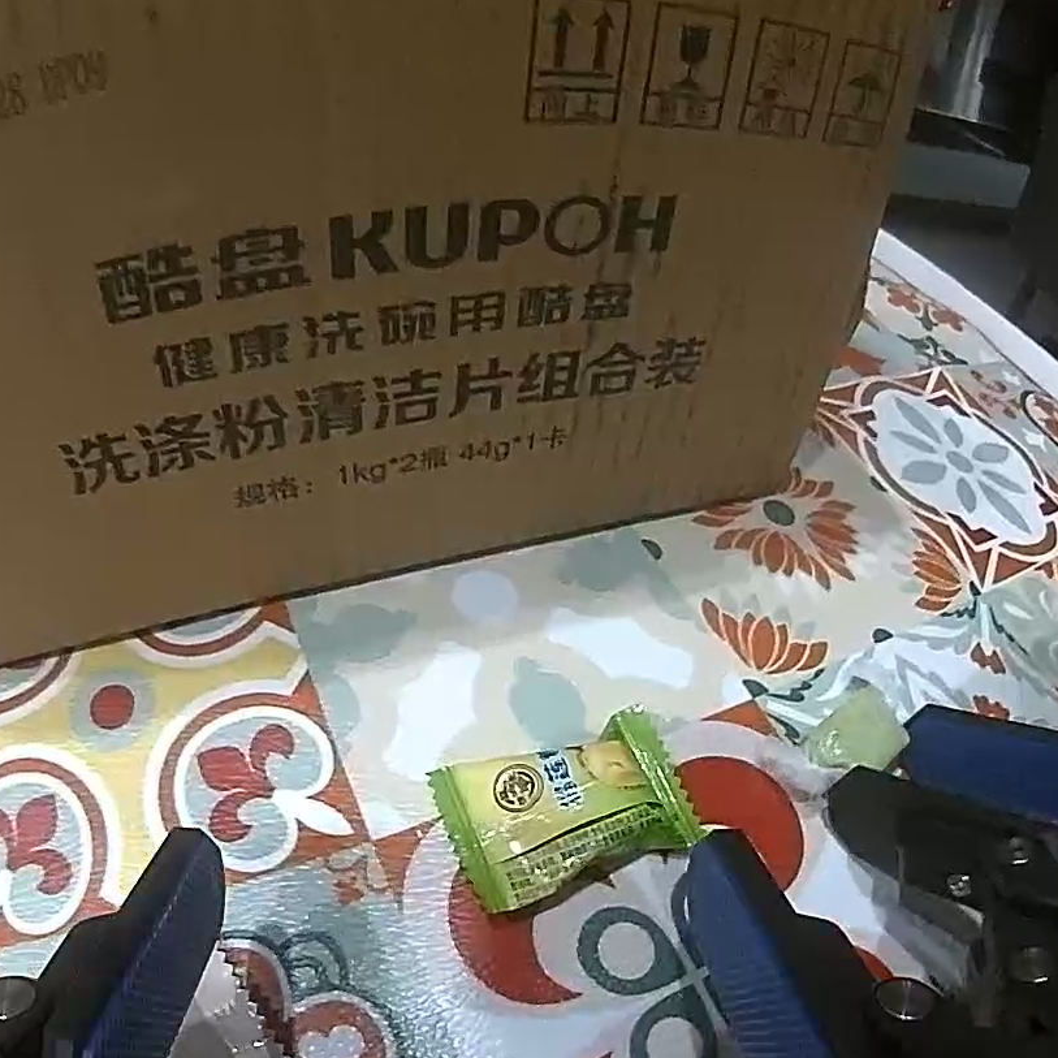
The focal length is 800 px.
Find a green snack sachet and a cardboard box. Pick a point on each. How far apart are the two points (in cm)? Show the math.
Green snack sachet: pixel (526, 820), depth: about 14.5 cm
Cardboard box: pixel (186, 262), depth: about 11.2 cm
Gap in the image plane: about 10.9 cm
Depth gap = 14.5 - 11.2 = 3.3 cm
Distance = sqrt(gap in the image plane^2 + depth gap^2) = sqrt(10.9^2 + 3.3^2) = 11.4 cm
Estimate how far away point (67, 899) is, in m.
0.14
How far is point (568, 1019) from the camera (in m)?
0.13
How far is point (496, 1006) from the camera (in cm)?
13.3
